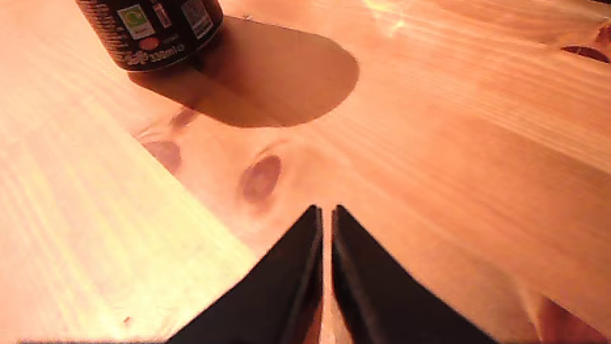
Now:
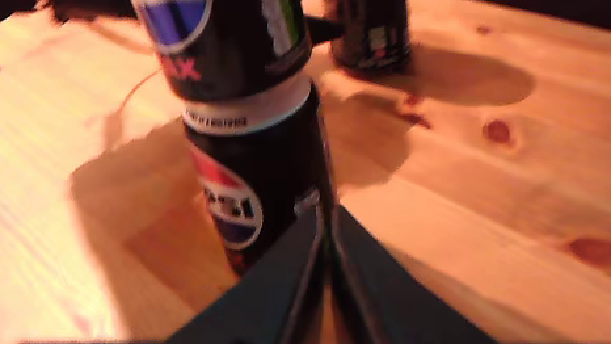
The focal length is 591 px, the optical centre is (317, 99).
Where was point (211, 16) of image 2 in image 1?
moved
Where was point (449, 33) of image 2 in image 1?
out of view
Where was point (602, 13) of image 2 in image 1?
out of view
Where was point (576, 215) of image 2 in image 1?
out of view
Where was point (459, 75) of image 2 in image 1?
[266, 70]
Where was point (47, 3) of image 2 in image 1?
out of view
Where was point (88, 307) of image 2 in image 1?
out of view
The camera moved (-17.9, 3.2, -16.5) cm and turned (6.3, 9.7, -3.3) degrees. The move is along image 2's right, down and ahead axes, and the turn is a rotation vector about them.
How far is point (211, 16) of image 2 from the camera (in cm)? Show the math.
Same point in image 1: it moved, so can't triangulate
Estimated depth ≈ 21.7 cm
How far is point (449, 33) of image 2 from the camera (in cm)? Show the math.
Same point in image 1: out of view, so can't triangulate
Estimated depth ≈ 49.8 cm
